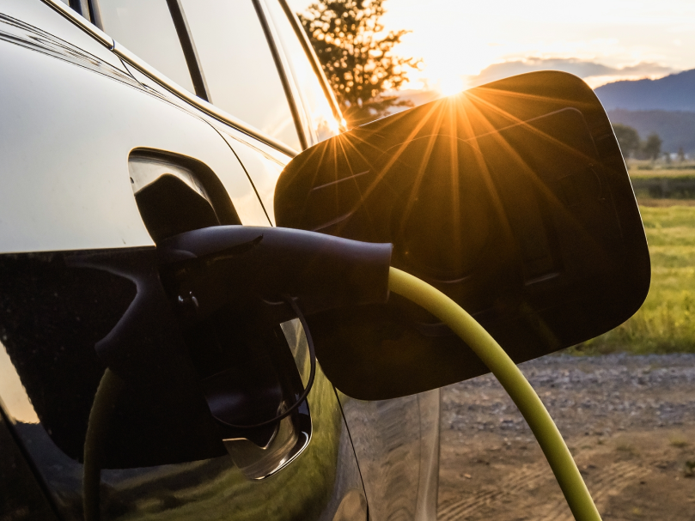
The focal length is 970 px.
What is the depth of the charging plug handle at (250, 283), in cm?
80.7
